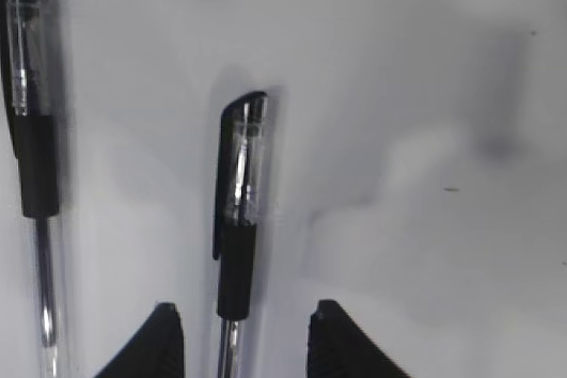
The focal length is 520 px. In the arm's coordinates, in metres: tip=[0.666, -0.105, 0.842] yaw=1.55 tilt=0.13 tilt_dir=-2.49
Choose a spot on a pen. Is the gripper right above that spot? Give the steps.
Pen: pixel (240, 147)
Spot straight below the gripper: (249, 252)
Gap right in the image: about -0.003 m
Gap up in the image: about 0.030 m
Image right, in the arm's axes = (cos(yaw), sin(yaw)) = (cos(1.55), sin(1.55)) = (0.021, 1.000)
Image up, in the arm's axes = (-sin(yaw), cos(yaw)) = (-1.000, 0.021)
Move = gap right * image right + gap up * image up = -0.003 * (0.021, 1.000) + 0.030 * (-1.000, 0.021) = (-0.030, -0.002) m
New position = tip + move = (0.666, -0.105) + (-0.030, -0.002) = (0.636, -0.107) m
Distance to move = sqrt((-0.030)^2 + (-0.002)^2) = 0.030 m
Lined up (within 0.02 m)? 0.030 >= 0.02, so no
